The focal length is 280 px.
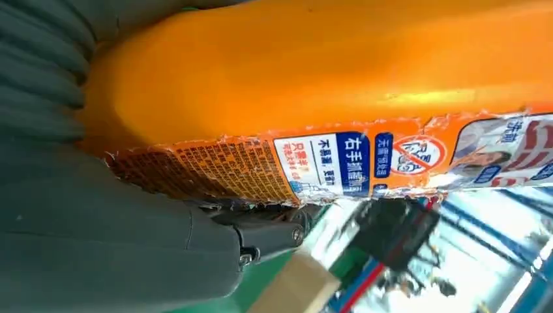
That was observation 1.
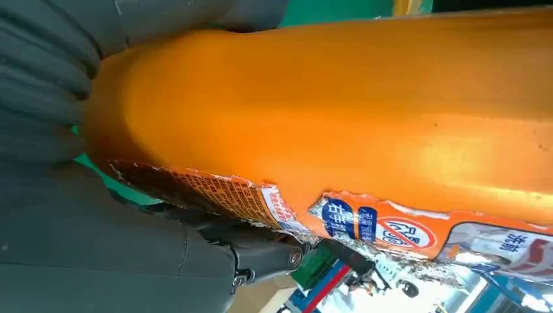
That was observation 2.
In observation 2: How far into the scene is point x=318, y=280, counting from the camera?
Estimated at 221.8cm.

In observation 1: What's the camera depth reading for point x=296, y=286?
The camera is 70.7cm from point x=296, y=286.

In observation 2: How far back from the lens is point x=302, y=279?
Close to 208.5cm.

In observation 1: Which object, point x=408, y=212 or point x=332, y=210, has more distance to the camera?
The more distant is point x=408, y=212.

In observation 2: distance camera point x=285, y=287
73.7cm from the camera.

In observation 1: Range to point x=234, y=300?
The camera is 62.0cm from point x=234, y=300.

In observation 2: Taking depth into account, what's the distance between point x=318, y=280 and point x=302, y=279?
It comes to 20.2cm.

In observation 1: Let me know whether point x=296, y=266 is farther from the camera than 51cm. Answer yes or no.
Yes.

